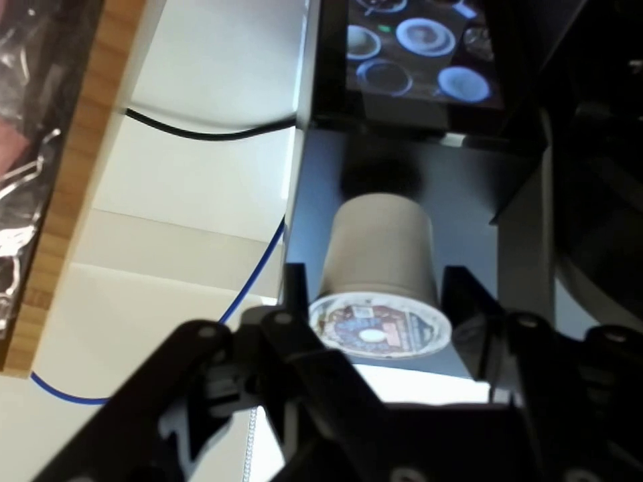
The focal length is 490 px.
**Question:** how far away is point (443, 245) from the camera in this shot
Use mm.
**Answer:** About 215 mm.

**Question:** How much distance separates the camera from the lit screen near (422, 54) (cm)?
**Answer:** About 18.7 cm.

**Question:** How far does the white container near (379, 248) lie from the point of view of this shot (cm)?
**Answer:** About 15.8 cm.

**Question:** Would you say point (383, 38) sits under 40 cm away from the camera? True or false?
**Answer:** True.

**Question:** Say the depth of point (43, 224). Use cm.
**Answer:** About 12.7 cm.

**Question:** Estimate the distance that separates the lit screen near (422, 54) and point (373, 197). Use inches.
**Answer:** About 2.3 in.

